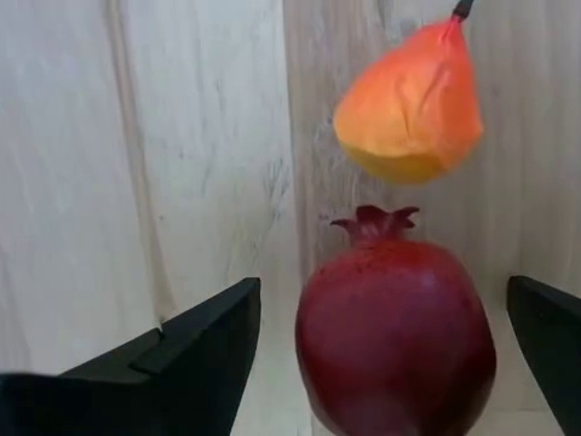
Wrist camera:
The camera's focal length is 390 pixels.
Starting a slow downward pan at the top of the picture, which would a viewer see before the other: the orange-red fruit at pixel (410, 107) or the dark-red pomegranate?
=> the orange-red fruit
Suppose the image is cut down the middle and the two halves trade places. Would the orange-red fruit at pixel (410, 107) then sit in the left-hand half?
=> yes
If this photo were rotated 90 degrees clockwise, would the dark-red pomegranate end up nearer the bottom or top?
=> bottom
